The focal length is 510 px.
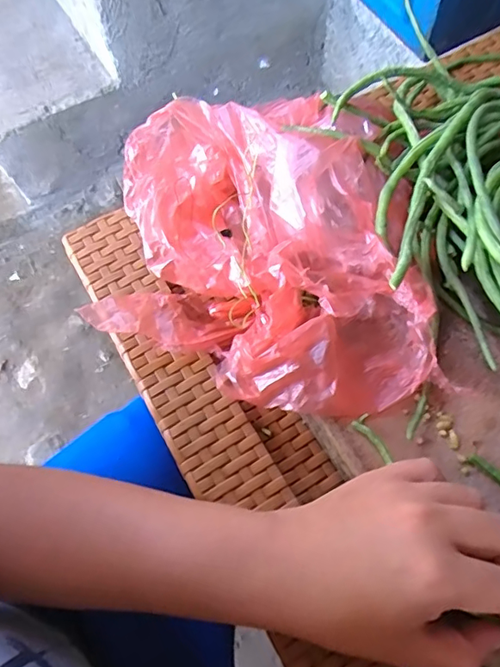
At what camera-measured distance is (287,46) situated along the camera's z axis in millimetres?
1324

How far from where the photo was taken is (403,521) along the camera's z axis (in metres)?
0.27

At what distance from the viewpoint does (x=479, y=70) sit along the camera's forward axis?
0.53m

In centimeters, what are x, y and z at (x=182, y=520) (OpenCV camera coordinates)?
(-4.2, 11.6, 32.3)

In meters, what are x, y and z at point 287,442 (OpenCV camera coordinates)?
(0.028, 0.081, 0.382)

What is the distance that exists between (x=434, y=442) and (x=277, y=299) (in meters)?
0.15

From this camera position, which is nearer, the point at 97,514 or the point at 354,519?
the point at 354,519

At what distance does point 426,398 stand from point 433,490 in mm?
83

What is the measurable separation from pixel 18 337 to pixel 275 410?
3.354ft

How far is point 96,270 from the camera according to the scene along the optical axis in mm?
441

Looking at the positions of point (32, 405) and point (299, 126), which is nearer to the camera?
point (299, 126)

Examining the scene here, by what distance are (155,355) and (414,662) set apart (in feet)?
0.86

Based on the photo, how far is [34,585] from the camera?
0.35 m

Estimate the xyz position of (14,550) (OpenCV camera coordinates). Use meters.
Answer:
(-0.157, 0.145, 0.349)

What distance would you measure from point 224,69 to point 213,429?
1.16 meters

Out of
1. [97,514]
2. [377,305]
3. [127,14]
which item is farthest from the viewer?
[127,14]

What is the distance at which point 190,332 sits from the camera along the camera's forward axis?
1.313 feet

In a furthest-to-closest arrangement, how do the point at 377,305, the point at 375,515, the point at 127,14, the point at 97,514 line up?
the point at 127,14, the point at 377,305, the point at 97,514, the point at 375,515

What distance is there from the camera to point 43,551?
34.4cm

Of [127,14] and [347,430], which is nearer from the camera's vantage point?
[347,430]

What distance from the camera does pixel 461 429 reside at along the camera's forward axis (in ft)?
1.17

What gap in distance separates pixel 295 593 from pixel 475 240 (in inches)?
10.31

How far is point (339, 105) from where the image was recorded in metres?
0.41
